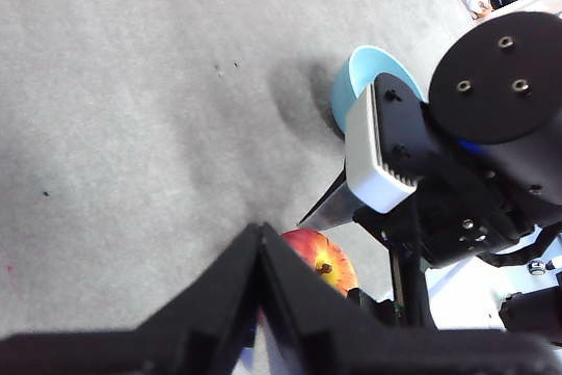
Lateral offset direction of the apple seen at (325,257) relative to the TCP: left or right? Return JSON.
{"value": "right"}
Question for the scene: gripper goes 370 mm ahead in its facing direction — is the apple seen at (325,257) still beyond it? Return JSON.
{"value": false}
